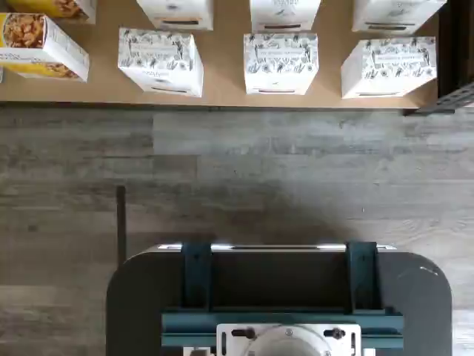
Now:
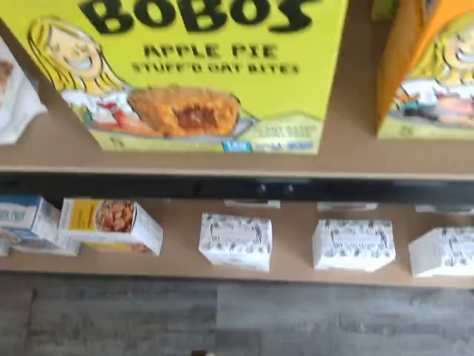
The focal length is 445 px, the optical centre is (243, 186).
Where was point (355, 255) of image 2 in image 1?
[278, 70]
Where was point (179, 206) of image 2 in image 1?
[104, 28]
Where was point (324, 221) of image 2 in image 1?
[249, 35]
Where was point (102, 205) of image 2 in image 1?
[9, 18]
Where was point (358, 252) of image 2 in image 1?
[281, 67]
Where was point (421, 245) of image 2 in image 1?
[350, 62]
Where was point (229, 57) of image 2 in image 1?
out of view
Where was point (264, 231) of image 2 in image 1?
[185, 46]
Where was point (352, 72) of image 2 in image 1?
out of view
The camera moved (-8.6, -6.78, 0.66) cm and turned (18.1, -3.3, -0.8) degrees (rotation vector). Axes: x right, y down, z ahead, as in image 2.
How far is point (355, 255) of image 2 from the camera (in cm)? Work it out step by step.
Match in image 1: (278, 70)
Lens distortion: small
Corrected for the turn = (278, 70) rotated by (-18.1, 3.3, 0.8) degrees = (303, 214)
Shift in x = 303 - 355 = -52 px
Pixels from centre = 303 - 243 = 60 px
Depth = (focal length × move right - pixels from centre × move ahead) / shift = (445 × (-8.6) - 60 × 0.66) / (-52) = (-3827 - 39.6) / (-52) = -3866.6 / (-52) = 74.4 cm
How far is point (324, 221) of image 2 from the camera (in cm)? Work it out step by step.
Match in image 1: (249, 35)
Lens distortion: small
Corrected for the turn = (249, 35) rotated by (-18.1, 3.3, 0.8) degrees = (275, 181)
Shift in x = 275 - 324 = -49 px
Pixels from centre = 275 - 243 = 32 px
Depth = (focal length × move right - pixels from centre × move ahead) / shift = (445 × (-8.6) - 32 × 0.66) / (-49) = (-3827 - 21.12) / (-49) = -3848.12 / (-49) = 78.5 cm
